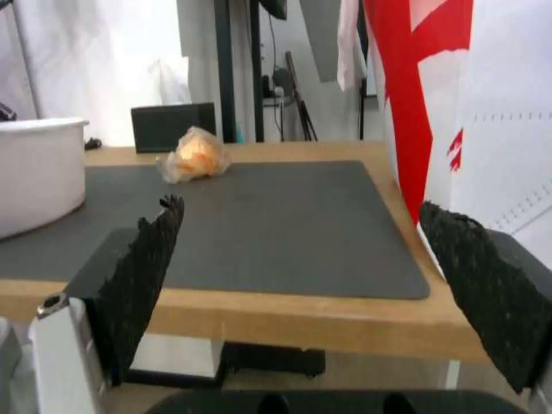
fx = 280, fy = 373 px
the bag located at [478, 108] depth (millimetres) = 197
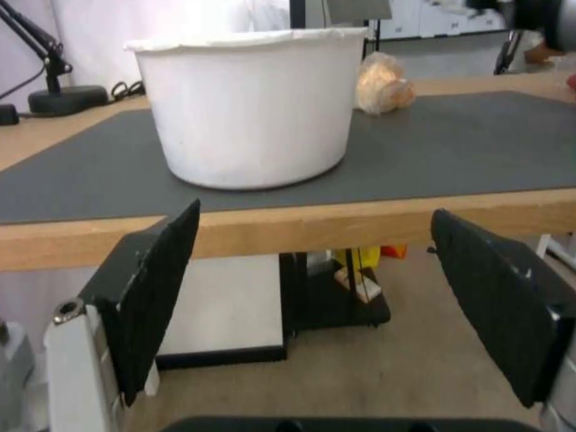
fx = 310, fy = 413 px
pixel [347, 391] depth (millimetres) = 1056
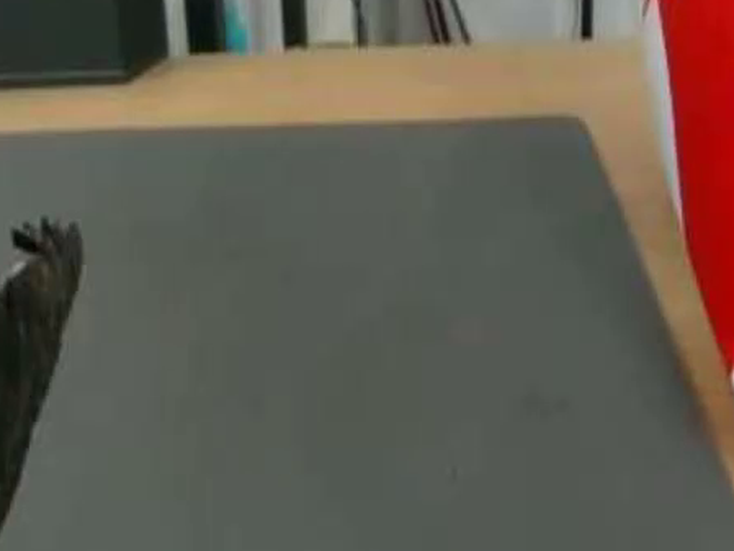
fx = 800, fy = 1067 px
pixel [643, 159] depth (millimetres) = 505
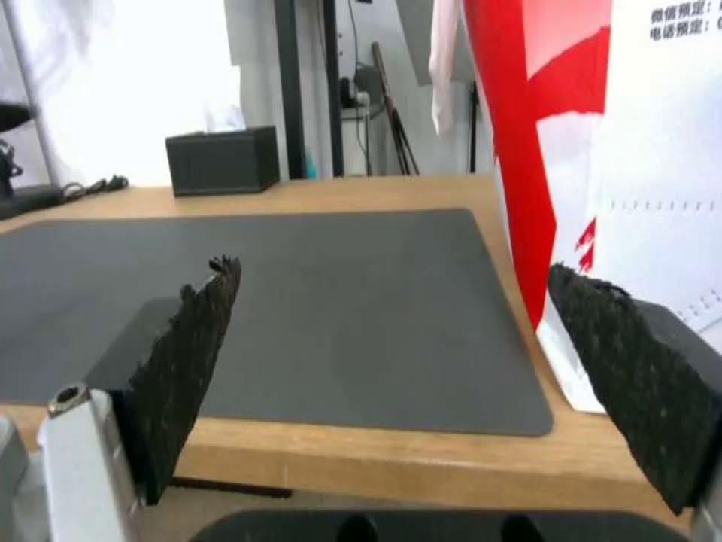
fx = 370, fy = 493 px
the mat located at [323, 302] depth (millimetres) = 373
